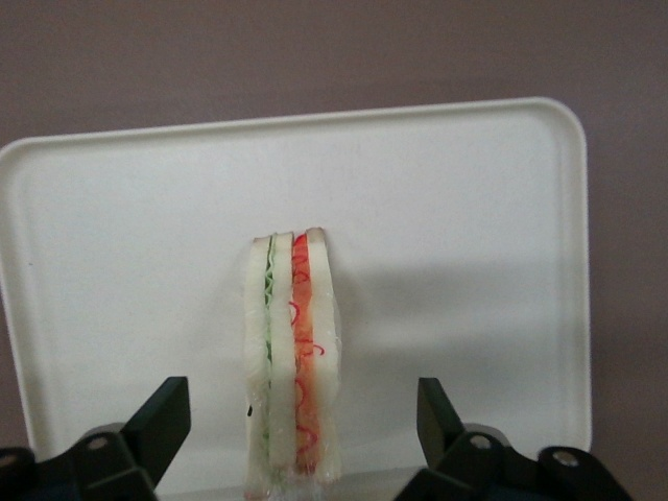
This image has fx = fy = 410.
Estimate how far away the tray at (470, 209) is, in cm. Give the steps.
Real size ≈ 38.3 cm
Edge pixels: (8, 324), (588, 276)
Apparent size = √((588 - 8)² + (324 - 276)²) = 582 px
Depth = focal length × real size / apparent size = 410 × 38.3 / 582 = 27.0 cm
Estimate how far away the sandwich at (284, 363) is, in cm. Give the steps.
Real size ≈ 4.8 cm
Edge pixels: (244, 364), (339, 363)
Apparent size = √((339 - 244)² + (364 - 363)²) = 95 px
Depth = focal length × real size / apparent size = 410 × 4.8 / 95 = 20.7 cm
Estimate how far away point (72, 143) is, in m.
0.25
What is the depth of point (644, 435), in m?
0.29
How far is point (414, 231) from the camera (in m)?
0.27
